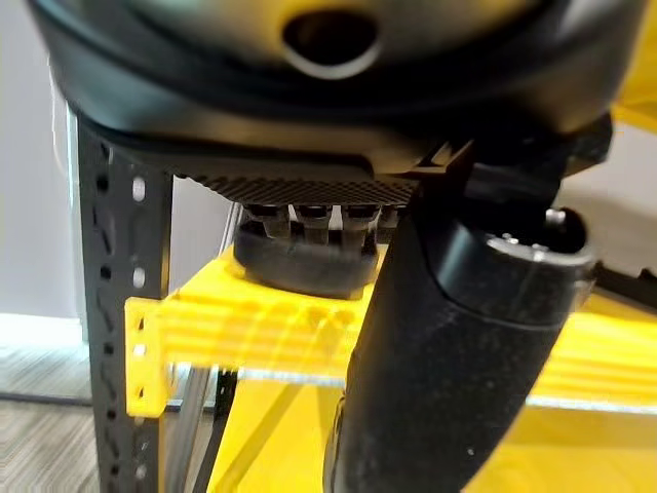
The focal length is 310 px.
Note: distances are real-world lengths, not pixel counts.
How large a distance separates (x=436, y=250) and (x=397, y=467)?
56mm

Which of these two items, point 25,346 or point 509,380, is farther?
point 25,346

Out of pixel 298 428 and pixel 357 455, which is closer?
pixel 357 455

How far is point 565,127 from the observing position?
55mm

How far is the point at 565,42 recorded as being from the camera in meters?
0.043

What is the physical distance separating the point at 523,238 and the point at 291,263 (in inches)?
8.80

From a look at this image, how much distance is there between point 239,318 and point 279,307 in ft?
0.100

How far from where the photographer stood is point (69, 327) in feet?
3.494

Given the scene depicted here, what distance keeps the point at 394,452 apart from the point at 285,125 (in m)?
0.077

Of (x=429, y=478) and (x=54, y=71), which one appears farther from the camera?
(x=429, y=478)

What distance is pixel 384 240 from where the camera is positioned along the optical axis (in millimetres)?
173

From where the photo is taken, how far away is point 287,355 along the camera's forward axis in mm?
244

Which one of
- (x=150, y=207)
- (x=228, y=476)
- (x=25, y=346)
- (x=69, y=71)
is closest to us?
(x=69, y=71)

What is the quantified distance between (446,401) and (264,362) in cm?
20.0

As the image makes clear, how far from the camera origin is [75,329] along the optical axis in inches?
41.98

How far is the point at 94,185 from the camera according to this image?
216 mm

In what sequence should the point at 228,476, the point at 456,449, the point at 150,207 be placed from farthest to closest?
the point at 228,476 > the point at 150,207 > the point at 456,449

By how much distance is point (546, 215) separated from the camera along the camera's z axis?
0.063 metres

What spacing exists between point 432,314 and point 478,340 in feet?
0.034

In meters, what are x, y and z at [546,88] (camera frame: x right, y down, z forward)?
(0.032, -0.027, 0.048)

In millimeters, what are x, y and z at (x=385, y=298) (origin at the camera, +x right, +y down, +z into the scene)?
(11, 9, 75)

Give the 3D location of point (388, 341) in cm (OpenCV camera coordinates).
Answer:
(1.1, 1.9, 7.4)

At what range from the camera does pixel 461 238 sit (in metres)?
0.059
